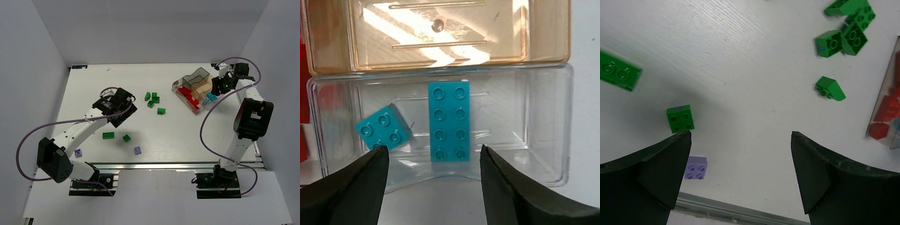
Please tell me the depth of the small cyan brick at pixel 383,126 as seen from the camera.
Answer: About 21.3 centimeters from the camera.
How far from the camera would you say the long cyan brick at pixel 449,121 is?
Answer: 21.1 centimeters or so.
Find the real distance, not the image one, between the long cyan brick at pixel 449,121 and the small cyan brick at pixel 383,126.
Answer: Somewhere around 5.1 centimeters.
